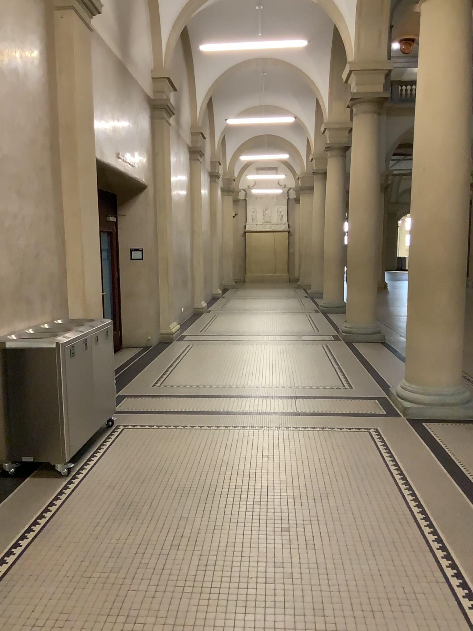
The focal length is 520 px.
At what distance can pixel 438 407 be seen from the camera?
16.0 ft

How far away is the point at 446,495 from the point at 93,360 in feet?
9.58

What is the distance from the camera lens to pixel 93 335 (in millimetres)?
4473

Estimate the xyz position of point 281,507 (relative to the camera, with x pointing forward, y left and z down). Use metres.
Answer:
(3.28, -0.28, 1.25)

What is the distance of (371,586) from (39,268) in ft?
11.7

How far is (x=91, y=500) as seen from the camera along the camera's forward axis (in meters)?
3.41

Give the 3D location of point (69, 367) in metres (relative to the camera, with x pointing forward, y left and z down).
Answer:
(3.86, 1.23, 0.43)

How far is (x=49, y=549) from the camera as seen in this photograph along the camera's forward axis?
2.86 meters

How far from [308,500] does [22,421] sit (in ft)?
6.96

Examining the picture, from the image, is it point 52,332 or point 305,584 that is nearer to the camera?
point 305,584

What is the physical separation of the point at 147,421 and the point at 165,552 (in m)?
2.19

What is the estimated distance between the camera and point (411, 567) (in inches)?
105

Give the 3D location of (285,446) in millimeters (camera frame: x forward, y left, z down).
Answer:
(4301, -413, 1130)

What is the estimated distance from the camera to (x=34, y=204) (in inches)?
176

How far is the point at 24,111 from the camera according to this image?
426cm

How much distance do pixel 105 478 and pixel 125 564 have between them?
3.55 ft

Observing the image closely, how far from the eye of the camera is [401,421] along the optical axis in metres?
4.80

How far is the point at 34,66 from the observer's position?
4.39 metres

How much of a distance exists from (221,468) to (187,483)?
13.2 inches
